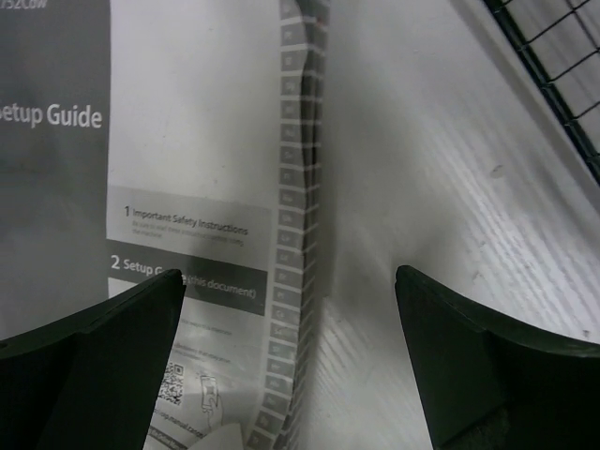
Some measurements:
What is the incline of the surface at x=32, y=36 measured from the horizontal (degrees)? 4
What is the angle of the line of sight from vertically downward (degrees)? 18
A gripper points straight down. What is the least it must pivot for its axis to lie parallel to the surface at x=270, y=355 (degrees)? 87
